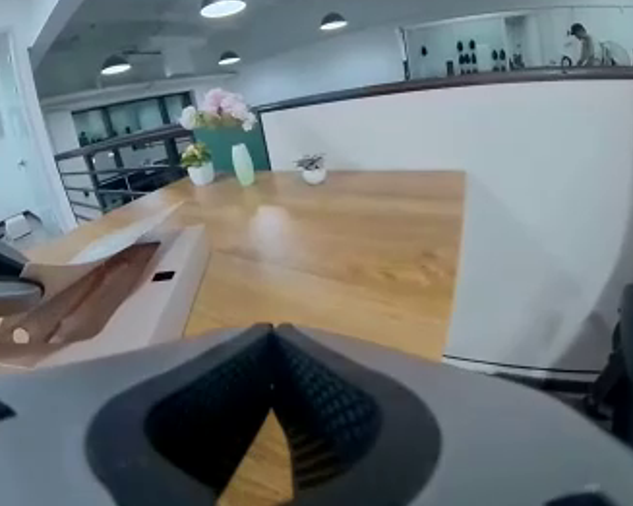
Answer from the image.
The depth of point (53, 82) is 327 cm.
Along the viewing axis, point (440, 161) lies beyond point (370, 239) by 22 cm.
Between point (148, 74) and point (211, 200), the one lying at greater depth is point (148, 74).
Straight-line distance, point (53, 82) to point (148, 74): 177 cm.
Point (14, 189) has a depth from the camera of 348 cm.
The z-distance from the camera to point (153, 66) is 418 cm.
